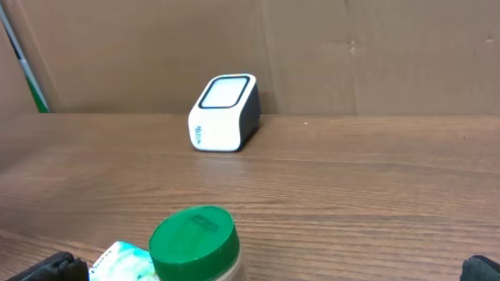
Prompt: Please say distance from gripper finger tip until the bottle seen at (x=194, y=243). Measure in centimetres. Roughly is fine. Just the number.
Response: 19

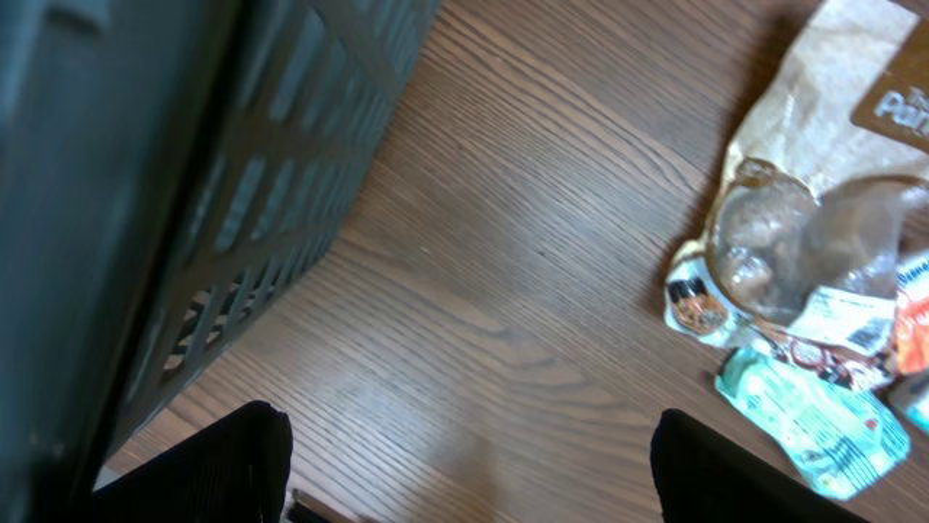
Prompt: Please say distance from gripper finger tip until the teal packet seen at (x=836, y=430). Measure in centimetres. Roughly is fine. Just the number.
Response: 34

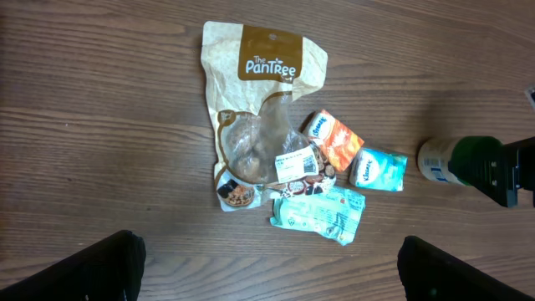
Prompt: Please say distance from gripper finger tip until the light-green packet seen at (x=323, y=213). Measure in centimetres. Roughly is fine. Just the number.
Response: 26

